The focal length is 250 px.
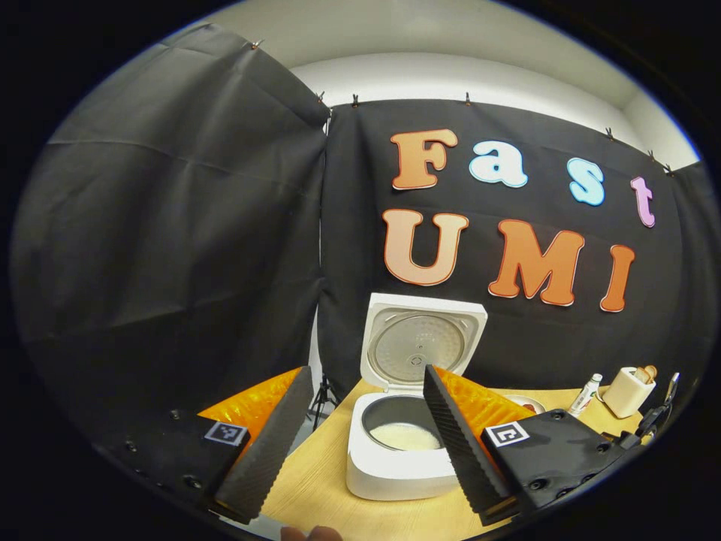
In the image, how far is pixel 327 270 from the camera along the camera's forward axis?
3.255 ft

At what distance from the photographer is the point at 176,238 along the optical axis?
0.399 metres

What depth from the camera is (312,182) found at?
2.835 feet

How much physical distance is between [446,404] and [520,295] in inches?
31.09

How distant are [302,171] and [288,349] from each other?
761 millimetres

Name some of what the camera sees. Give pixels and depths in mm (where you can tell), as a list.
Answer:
- wooden table (322, 488)
- rice cooker (401, 436): 439 mm

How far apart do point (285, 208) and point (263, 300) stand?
0.344 metres

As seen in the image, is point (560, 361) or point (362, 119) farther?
point (362, 119)

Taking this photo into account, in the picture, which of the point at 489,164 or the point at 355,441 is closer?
the point at 355,441

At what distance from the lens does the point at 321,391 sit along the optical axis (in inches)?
45.26

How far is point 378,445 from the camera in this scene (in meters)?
0.308

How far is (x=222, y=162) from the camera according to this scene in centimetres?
47.6

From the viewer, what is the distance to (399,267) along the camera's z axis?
877 millimetres

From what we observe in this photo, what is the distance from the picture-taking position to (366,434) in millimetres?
336

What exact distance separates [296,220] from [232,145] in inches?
15.16

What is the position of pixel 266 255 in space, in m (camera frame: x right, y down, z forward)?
(-0.290, -0.054, 0.698)

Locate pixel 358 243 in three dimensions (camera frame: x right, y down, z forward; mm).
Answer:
(-8, -122, 936)
